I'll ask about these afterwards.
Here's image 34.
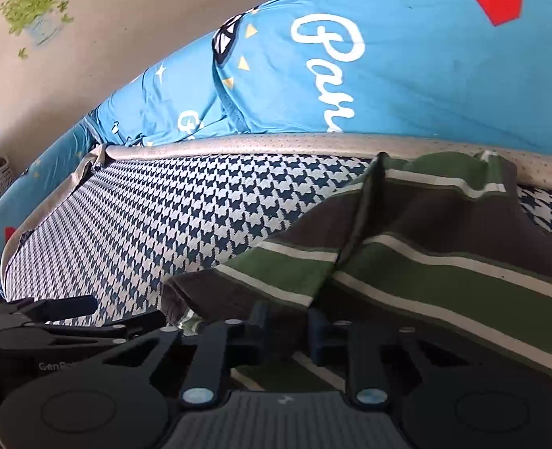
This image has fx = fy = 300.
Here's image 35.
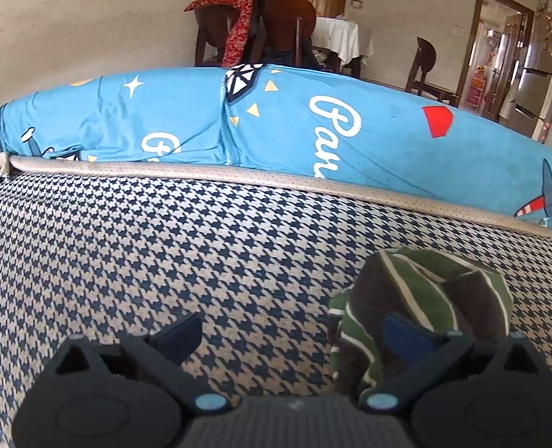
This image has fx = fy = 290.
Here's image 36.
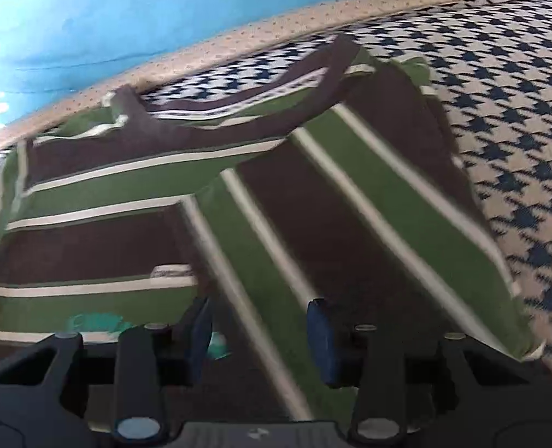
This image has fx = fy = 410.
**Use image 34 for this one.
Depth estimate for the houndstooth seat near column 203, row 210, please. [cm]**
31.9 centimeters

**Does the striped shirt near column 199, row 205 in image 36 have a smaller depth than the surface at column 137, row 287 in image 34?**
Yes

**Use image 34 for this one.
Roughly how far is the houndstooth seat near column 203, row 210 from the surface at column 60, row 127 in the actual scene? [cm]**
130.7 centimeters

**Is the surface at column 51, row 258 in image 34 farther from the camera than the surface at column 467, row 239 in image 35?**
Yes

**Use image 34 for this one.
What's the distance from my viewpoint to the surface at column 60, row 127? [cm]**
108.4 centimeters

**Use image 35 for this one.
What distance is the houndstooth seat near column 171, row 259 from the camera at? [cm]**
32.9 centimeters

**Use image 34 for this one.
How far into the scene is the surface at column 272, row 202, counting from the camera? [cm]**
27.1 centimeters

